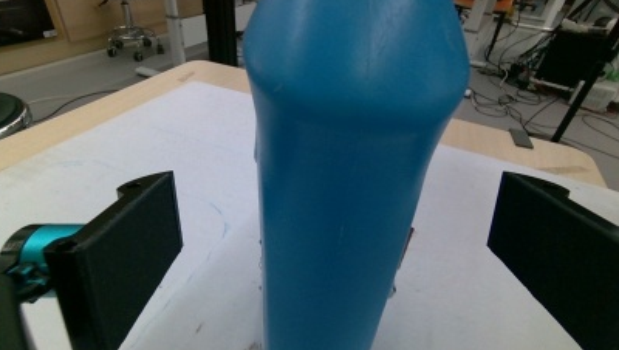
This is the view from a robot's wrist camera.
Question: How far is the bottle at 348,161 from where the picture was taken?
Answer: Estimated at 2.7 in.

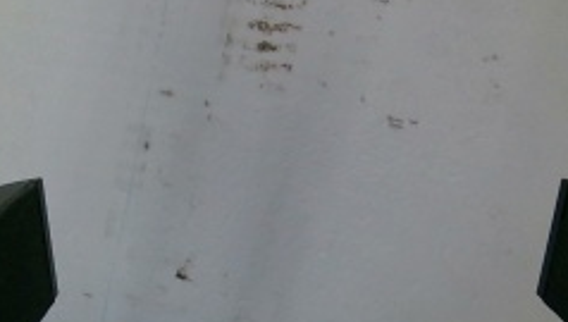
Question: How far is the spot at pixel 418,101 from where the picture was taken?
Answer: Estimated at 11.1 in.

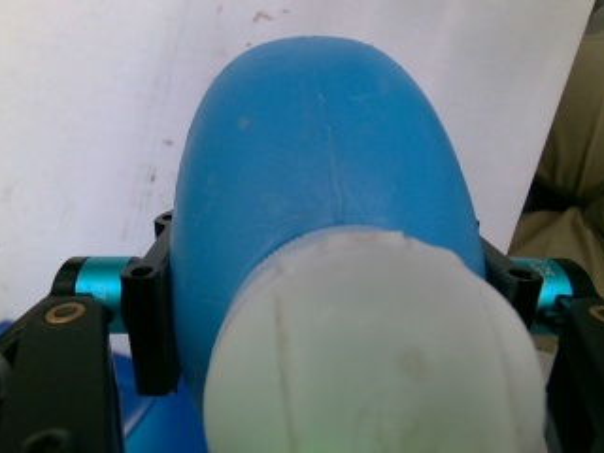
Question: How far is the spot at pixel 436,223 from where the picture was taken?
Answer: Estimated at 3.5 in.

